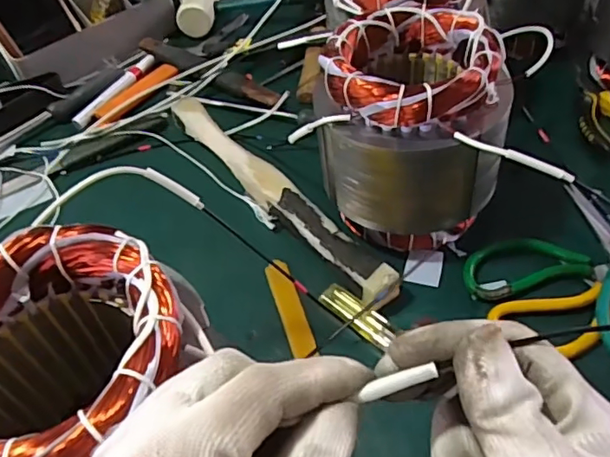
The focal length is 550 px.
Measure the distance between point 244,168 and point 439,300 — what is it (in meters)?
0.222

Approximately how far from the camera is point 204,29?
2.370 ft

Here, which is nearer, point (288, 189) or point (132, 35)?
point (288, 189)

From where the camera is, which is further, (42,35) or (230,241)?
(42,35)

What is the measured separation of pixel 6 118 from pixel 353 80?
1.514 feet

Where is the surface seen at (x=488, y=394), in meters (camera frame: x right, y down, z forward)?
(0.064, 0.058, 0.190)

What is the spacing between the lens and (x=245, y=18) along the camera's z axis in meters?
0.763

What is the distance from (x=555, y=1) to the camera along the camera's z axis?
609mm

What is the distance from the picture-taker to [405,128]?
1.304ft

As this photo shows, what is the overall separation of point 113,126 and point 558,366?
0.553 meters

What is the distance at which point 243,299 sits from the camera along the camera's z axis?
465 millimetres

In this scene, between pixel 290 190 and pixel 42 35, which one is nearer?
pixel 290 190

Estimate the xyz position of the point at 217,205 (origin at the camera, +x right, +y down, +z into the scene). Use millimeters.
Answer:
(-86, -23, 538)

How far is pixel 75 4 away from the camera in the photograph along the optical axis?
679 mm

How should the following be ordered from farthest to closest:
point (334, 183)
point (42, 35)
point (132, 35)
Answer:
point (42, 35) → point (132, 35) → point (334, 183)

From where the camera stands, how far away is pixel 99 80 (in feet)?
2.168

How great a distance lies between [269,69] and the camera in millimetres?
677

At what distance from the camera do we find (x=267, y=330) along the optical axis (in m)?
0.445

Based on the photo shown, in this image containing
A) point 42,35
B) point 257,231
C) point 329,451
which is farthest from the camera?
point 42,35

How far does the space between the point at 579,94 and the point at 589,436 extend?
482 millimetres

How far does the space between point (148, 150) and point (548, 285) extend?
420 millimetres

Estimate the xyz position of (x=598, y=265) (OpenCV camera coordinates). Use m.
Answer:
(0.238, 0.030, 0.443)

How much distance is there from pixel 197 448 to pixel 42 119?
0.574 meters
